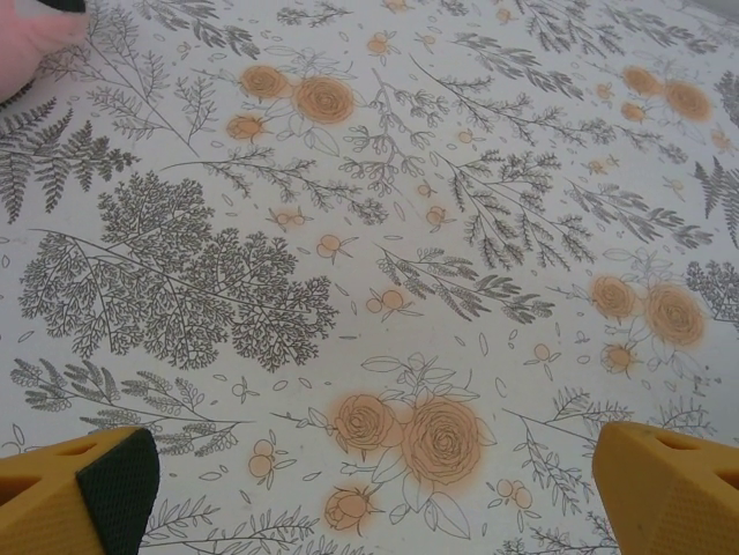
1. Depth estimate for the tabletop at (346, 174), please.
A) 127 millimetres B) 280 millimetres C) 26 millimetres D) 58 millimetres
B
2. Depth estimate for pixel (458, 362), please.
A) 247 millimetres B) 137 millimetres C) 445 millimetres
A
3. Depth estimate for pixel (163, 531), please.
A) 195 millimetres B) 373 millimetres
A
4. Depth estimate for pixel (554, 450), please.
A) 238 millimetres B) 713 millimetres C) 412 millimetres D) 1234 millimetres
A
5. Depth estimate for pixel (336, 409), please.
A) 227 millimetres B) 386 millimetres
A
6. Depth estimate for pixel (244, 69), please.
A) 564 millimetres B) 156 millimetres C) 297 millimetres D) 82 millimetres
C
